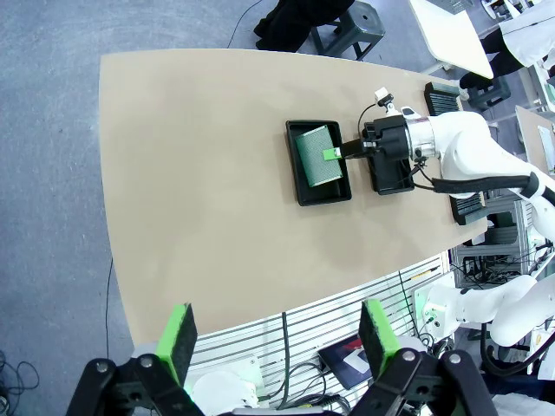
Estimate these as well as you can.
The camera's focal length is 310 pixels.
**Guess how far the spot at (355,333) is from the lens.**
87.2 centimeters.

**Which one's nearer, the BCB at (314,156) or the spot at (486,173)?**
The spot at (486,173).

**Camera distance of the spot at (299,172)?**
68.6 centimeters.

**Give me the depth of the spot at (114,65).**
53.1 centimeters.

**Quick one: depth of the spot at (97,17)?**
125.8 centimeters.

